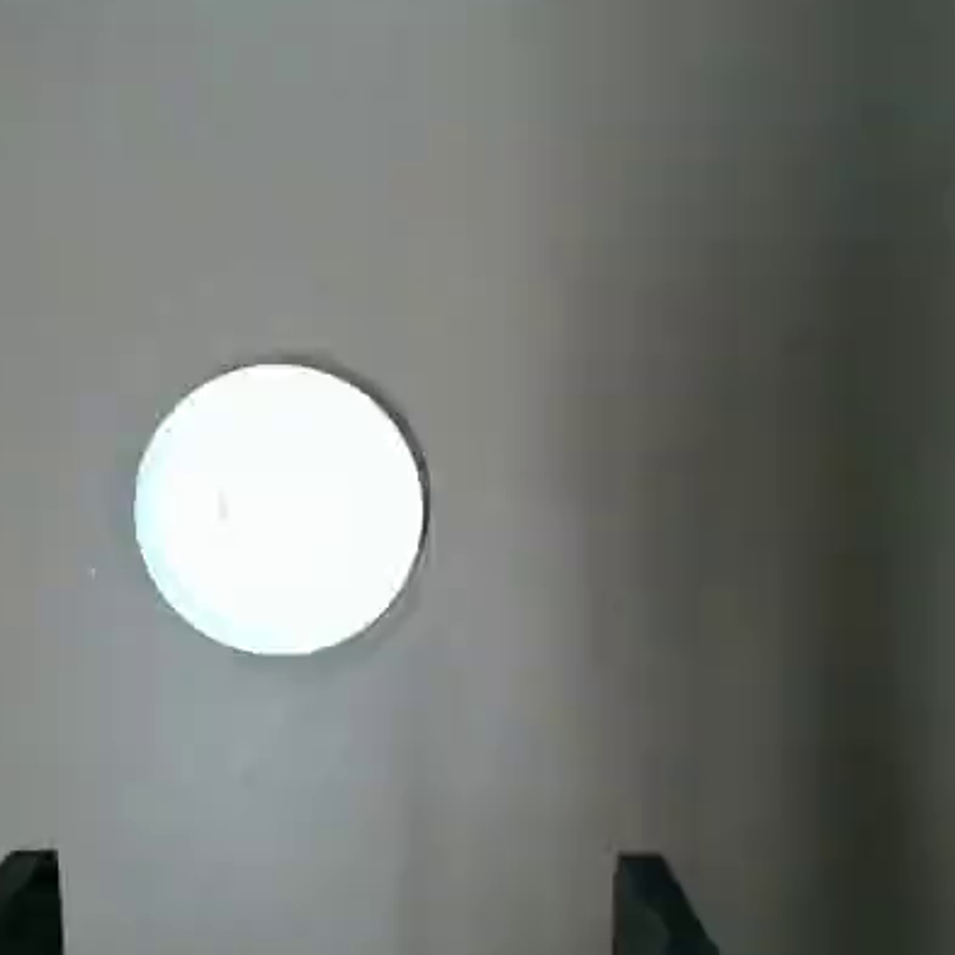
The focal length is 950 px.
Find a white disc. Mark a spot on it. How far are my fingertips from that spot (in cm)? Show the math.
Where the fingertips would meet: pixel (343, 868), depth ≈ 15.6 cm
White disc: pixel (278, 482), depth ≈ 61.6 cm
Forward = object depth - fingertip depth = 61.6 - 15.6 = 46.0 cm
Right of the fingertips ≈ -6.7 cm
Down from the fingertips ≈ -10.3 cm
Total distance = √(forward² + right² + down²) = √(46.0² + (-6.7)² + (-10.3)²) = 47.6 cm
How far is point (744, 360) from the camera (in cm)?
59.9
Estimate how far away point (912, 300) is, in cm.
59.1
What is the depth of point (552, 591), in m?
0.618
